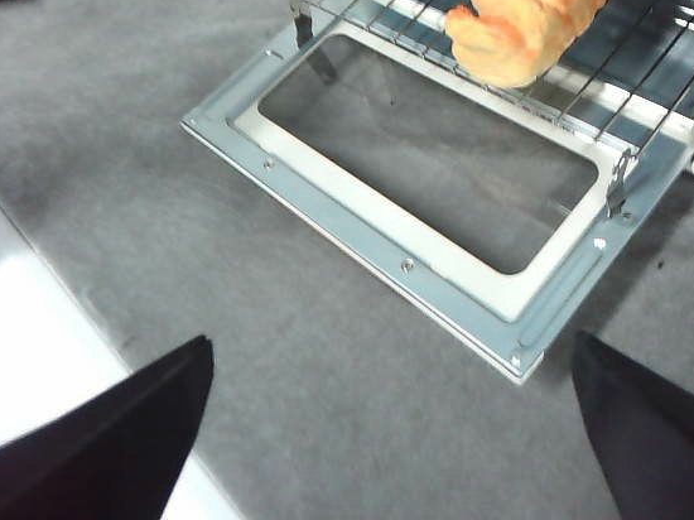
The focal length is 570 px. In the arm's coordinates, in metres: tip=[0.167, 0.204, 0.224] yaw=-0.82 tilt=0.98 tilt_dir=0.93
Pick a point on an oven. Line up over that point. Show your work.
Oven: at (487, 198)
Going straight down, the gripper lands at: (488, 495)
Offset right in the picture: about 0.015 m
Offset up in the picture: about 0.177 m
Picture right, in the arm's axes = (cos(yaw), sin(yaw)) = (cos(-0.82), sin(-0.82)) = (0.682, -0.731)
Picture up, in the arm's axes = (-sin(yaw), cos(yaw)) = (0.731, 0.682)
Move = offset right * picture right + offset up * picture up = 0.015 * (0.682, -0.731) + 0.177 * (0.731, 0.682) = (0.140, 0.110) m
New position = tip + move = (0.167, 0.204) + (0.140, 0.110) = (0.307, 0.314) m
Distance to move = sqrt(0.140^2 + 0.110^2) = 0.178 m
Lined up before the move (within 0.02 m)? 0.178 >= 0.02, so no
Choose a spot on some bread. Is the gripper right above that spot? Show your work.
Bread: at (535, 1)
Going straight down, the gripper lands at: (488, 495)
Offset right in the picture: about 0.054 m
Offset up in the picture: about 0.208 m
Picture right, in the arm's axes = (cos(yaw), sin(yaw)) = (cos(-0.82), sin(-0.82)) = (0.682, -0.731)
Picture up, in the arm's axes = (-sin(yaw), cos(yaw)) = (0.731, 0.682)
Move = offset right * picture right + offset up * picture up = 0.054 * (0.682, -0.731) + 0.208 * (0.731, 0.682) = (0.189, 0.102) m
New position = tip + move = (0.167, 0.204) + (0.189, 0.102) = (0.356, 0.306) m
Distance to move = sqrt(0.189^2 + 0.102^2) = 0.215 m
Lined up (within 0.02 m)? 0.215 >= 0.02, so no
